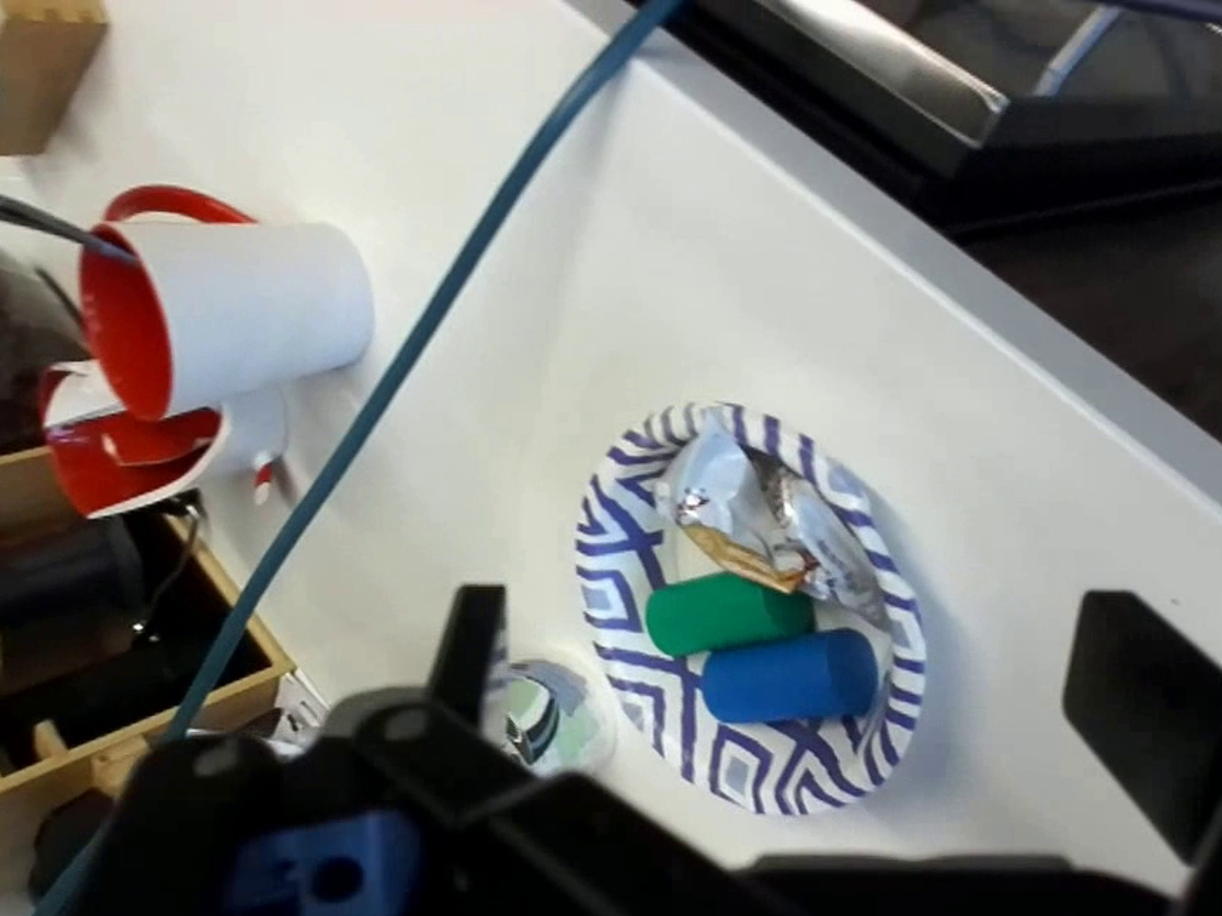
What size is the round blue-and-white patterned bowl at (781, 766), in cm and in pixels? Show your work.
Real size ~ 14.9 cm
Edge pixels: (660, 411), (837, 807)
Size in pixels = sqrt((837 - 660)**2 + (807 - 411)**2) = 434 px
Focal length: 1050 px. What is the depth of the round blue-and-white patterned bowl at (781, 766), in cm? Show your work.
Distance from the camera = focal length * real size / size in pixels = 1050 * 14.9 / 434 = 36.0 cm
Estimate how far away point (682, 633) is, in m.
0.402
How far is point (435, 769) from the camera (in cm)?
10.8
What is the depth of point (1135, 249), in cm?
46.9
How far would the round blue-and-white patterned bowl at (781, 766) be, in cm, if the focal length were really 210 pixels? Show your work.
Distance from the camera = focal length * real size / size in pixels = 210 * 14.9 / 434 = 7.2 cm
